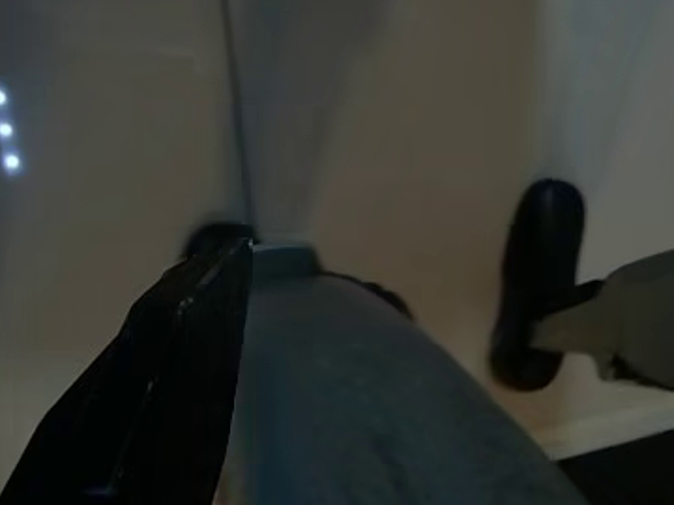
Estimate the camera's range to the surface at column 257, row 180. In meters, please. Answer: The surface at column 257, row 180 has a depth from the camera of 0.672 meters.
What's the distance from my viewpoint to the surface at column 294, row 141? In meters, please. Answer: From the viewpoint of this photo, the surface at column 294, row 141 is 0.673 meters away.
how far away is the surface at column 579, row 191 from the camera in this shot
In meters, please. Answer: In this image, the depth of the surface at column 579, row 191 is roughly 0.738 meters.
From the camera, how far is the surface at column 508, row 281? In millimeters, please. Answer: In this image, the depth of the surface at column 508, row 281 is roughly 738 millimeters.
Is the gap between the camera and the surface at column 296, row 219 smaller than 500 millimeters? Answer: No.
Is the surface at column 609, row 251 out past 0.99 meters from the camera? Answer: No.
